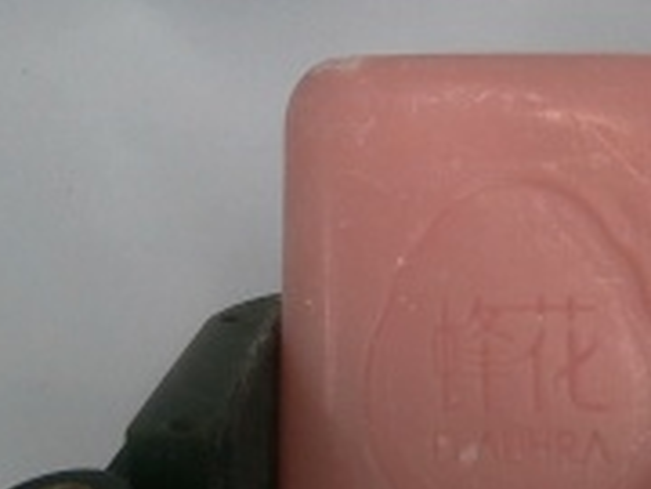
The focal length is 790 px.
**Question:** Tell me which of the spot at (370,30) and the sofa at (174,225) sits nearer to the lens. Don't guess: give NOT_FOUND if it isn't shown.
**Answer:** NOT_FOUND

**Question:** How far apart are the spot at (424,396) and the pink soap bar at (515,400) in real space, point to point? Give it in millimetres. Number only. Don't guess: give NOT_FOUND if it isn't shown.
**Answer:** 9

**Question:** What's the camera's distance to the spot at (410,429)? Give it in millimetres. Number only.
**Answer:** 80

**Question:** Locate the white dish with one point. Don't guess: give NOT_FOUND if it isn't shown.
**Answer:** NOT_FOUND

